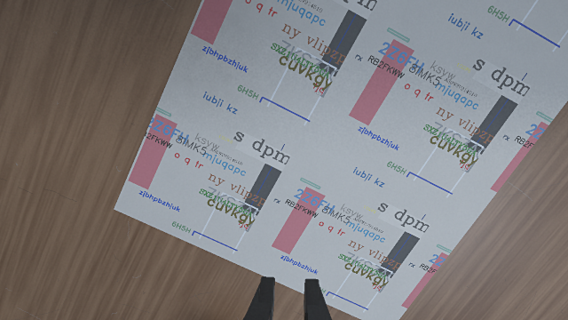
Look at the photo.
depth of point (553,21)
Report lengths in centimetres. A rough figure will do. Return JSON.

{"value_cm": 25}

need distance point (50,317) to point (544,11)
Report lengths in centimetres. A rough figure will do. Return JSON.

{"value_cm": 38}

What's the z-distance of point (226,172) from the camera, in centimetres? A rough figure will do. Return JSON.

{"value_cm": 28}

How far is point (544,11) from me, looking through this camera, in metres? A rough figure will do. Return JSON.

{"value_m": 0.24}

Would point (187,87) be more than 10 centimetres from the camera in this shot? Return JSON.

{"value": true}

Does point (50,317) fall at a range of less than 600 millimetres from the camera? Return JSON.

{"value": true}

